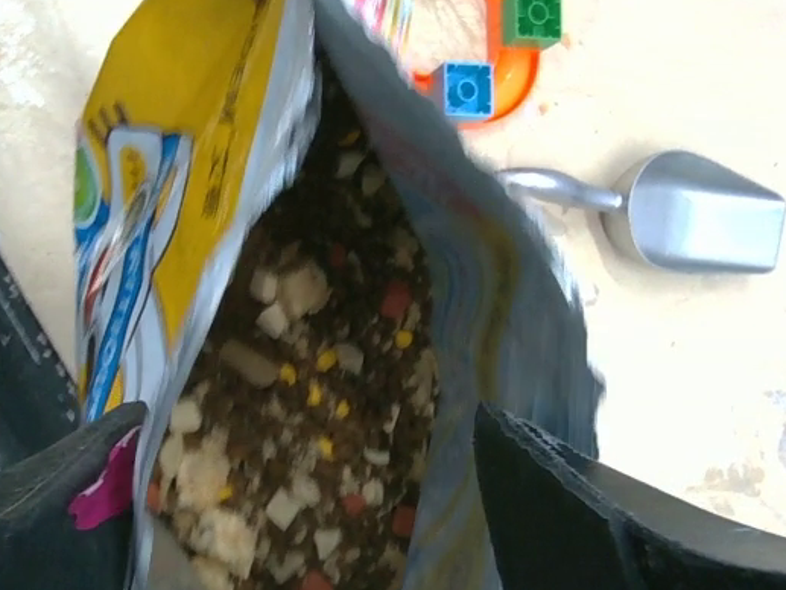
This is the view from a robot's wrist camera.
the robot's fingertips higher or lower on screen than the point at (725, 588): higher
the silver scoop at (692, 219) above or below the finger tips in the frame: above
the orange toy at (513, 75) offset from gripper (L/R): 13.2cm right
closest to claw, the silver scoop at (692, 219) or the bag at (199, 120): the bag
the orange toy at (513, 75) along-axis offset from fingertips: 34.0cm
